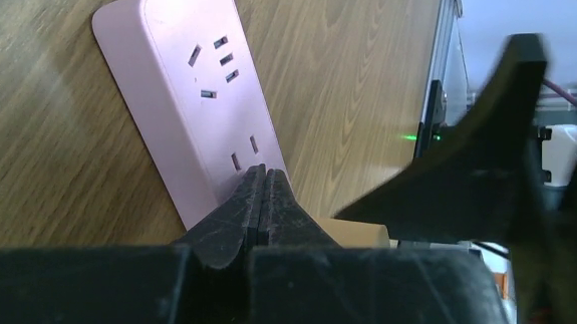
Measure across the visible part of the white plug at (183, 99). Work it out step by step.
Physical size ≈ 4.8 cm
Edge pixels: (135, 122), (254, 67)
Size in pixels = √((254 - 135)² + (122 - 67)²) = 131 px
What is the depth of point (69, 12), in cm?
11.8
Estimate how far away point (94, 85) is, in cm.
12.5
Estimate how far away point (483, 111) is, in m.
0.133
